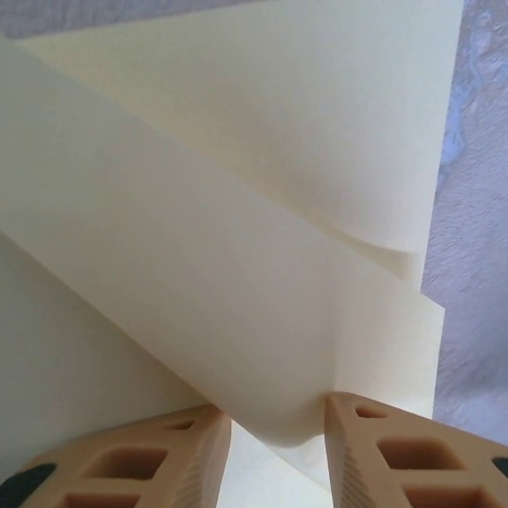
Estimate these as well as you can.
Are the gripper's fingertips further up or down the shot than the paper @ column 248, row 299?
down
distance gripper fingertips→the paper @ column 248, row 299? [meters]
0.033
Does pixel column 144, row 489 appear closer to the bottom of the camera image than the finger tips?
yes
